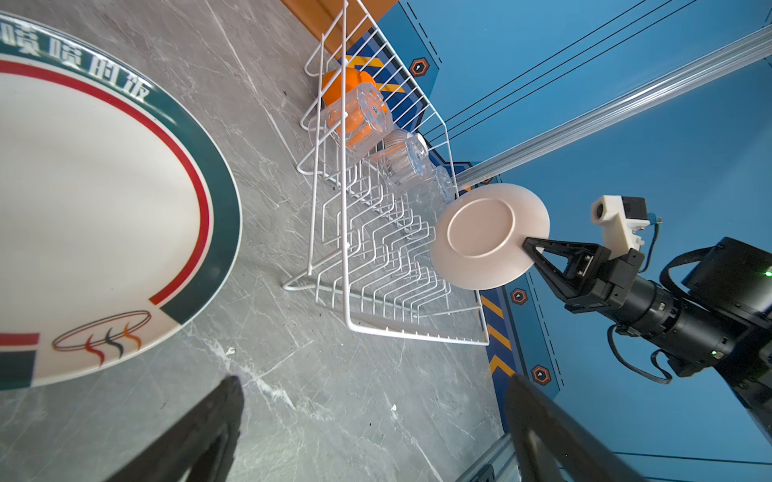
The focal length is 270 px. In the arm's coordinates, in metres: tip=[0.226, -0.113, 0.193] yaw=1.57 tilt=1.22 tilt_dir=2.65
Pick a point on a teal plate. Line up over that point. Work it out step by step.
Teal plate: pixel (220, 209)
Where the gripper would land: (167, 398)
Gap right in the image: about -0.014 m (as if seen from straight overhead; perspective puts the point's pixel right of the landing spot)
Gap up in the image: about 0.130 m
Image right, in the arm's axes = (cos(yaw), sin(yaw)) = (cos(1.57), sin(1.57)) = (0.001, 1.000)
Image up, in the arm's axes = (-sin(yaw), cos(yaw)) = (-1.000, 0.001)
Move = gap right * image right + gap up * image up = -0.014 * (0.001, 1.000) + 0.130 * (-1.000, 0.001) = (-0.130, -0.014) m
Target = tip + move = (0.226, -0.113) + (-0.130, -0.014) = (0.096, -0.127) m
Distance to move = sqrt((-0.130)^2 + (-0.014)^2) = 0.131 m
Lined up already (within 0.02 m)? 0.131 >= 0.02, so no
